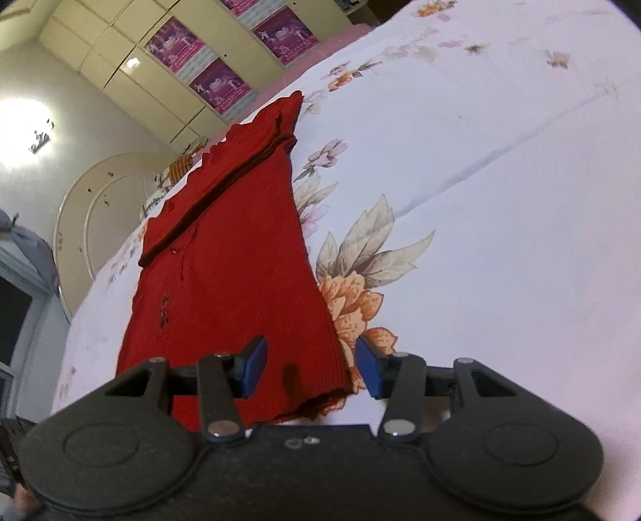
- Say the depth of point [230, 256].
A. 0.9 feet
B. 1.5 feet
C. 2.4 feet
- A.
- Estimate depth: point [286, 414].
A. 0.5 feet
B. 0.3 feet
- A.
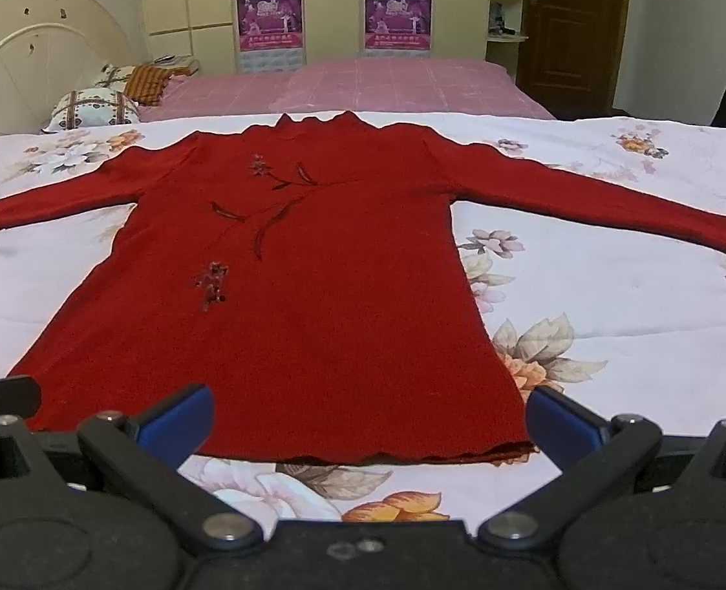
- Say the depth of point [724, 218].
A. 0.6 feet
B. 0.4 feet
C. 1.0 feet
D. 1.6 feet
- D.
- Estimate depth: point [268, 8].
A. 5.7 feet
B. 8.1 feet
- B.
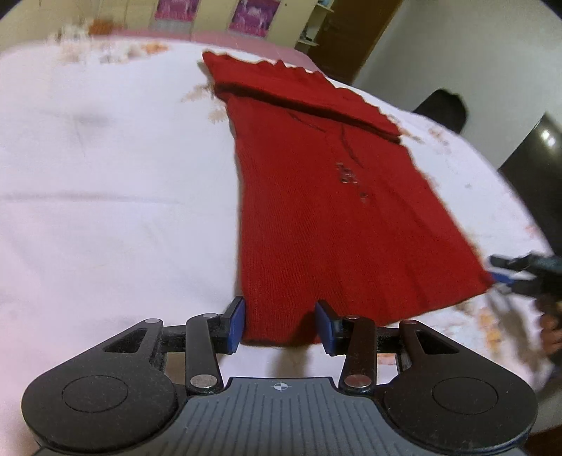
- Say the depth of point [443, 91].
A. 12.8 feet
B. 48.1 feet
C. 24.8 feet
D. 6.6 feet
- D.
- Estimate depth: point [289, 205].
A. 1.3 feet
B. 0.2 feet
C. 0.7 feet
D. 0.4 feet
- C.
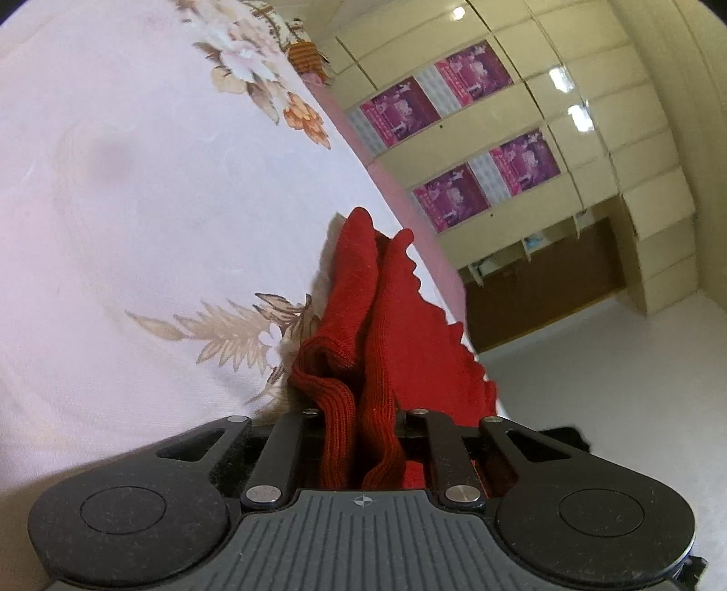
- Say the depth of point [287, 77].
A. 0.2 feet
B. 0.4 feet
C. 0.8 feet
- C.
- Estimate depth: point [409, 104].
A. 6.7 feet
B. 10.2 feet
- A.
